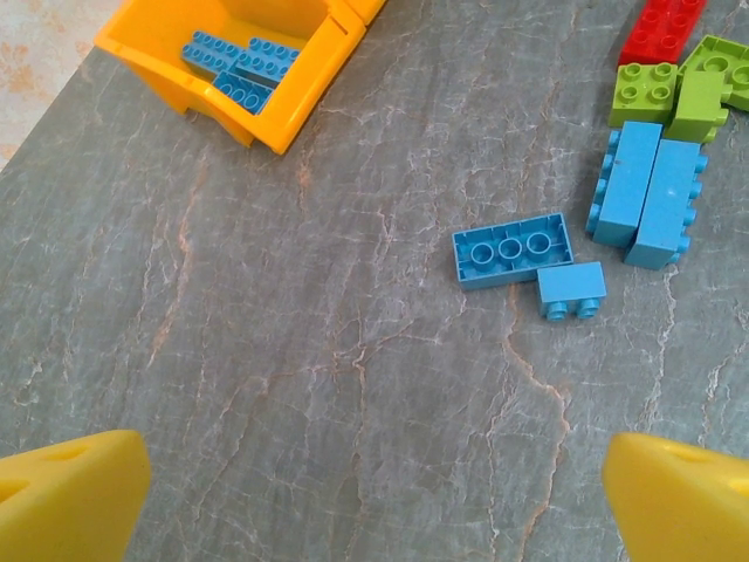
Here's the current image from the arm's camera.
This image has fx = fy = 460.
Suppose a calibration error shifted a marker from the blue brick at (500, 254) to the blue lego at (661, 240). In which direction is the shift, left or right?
right
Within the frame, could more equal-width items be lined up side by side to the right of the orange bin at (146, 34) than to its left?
yes
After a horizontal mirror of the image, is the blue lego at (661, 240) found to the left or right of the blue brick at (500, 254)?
left
